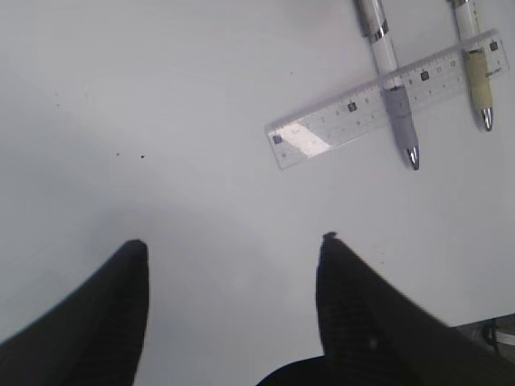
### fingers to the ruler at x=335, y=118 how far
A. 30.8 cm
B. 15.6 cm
B

